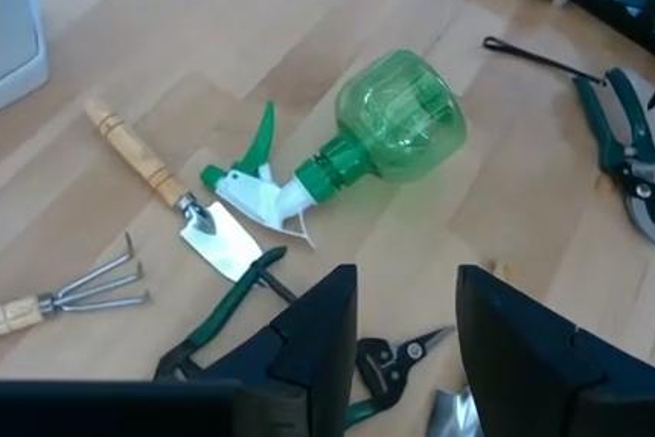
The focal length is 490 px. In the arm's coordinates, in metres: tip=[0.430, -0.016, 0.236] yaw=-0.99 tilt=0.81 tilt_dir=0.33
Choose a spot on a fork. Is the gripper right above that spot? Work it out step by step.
Fork: at (6, 318)
Going straight down, the gripper lands at: (284, 378)
Error right in the image ≈ -0.165 m
Error up in the image ≈ 0.028 m
Image right, in the arm's axes = (cos(yaw), sin(yaw)) = (cos(-0.99), sin(-0.99)) = (0.549, -0.836)
Image up, in the arm's axes = (-sin(yaw), cos(yaw)) = (0.836, 0.549)
Move = error right × image right + error up × image up = -0.165 × (0.549, -0.836) + 0.028 × (0.836, 0.549) = (-0.067, 0.153) m
Target = tip + move = (0.430, -0.016) + (-0.067, 0.153) = (0.363, 0.137) m
Distance to move = √((-0.067)² + 0.153²) = 0.167 m
Lined up (within 0.02 m)? 0.167 ≥ 0.02, so no
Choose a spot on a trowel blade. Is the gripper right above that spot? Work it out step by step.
Trowel blade: at (447, 424)
Going straight down, the gripper lands at: (284, 378)
Error right in the image ≈ 0.110 m
Error up in the image ≈ -0.028 m
Image right, in the arm's axes = (cos(yaw), sin(yaw)) = (cos(-0.99), sin(-0.99)) = (0.549, -0.836)
Image up, in the arm's axes = (-sin(yaw), cos(yaw)) = (0.836, 0.549)
Move = error right × image right + error up × image up = 0.110 × (0.549, -0.836) + (-0.028) × (0.836, 0.549) = (0.037, -0.107) m
Target = tip + move = (0.430, -0.016) + (0.037, -0.107) = (0.467, -0.123) m
Distance to move = √(0.037² + (-0.107)²) = 0.113 m
Lined up (within 0.02 m)? 0.113 ≥ 0.02, so no
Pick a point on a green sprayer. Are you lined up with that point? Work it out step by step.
Green sprayer: at (378, 121)
Going straight down, the gripper lands at: (284, 378)
Error right in the image ≈ 0.045 m
Error up in the image ≈ 0.157 m
Image right, in the arm's axes = (cos(yaw), sin(yaw)) = (cos(-0.99), sin(-0.99)) = (0.549, -0.836)
Image up, in the arm's axes = (-sin(yaw), cos(yaw)) = (0.836, 0.549)
Move = error right × image right + error up × image up = 0.045 × (0.549, -0.836) + 0.157 × (0.836, 0.549) = (0.156, 0.049) m
Target = tip + move = (0.430, -0.016) + (0.156, 0.049) = (0.586, 0.033) m
Distance to move = √(0.156² + 0.049²) = 0.164 m
Lined up (within 0.02 m)? 0.164 ≥ 0.02, so no
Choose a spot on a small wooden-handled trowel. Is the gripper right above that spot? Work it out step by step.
Small wooden-handled trowel: at (159, 172)
Going straight down, the gripper lands at: (284, 378)
Error right in the image ≈ -0.095 m
Error up in the image ≈ 0.127 m
Image right, in the arm's axes = (cos(yaw), sin(yaw)) = (cos(-0.99), sin(-0.99)) = (0.549, -0.836)
Image up, in the arm's axes = (-sin(yaw), cos(yaw)) = (0.836, 0.549)
Move = error right × image right + error up × image up = -0.095 × (0.549, -0.836) + 0.127 × (0.836, 0.549) = (0.054, 0.149) m
Target = tip + move = (0.430, -0.016) + (0.054, 0.149) = (0.484, 0.133) m
Distance to move = √(0.054² + 0.149²) = 0.158 m
Lined up (within 0.02 m)? 0.158 ≥ 0.02, so no
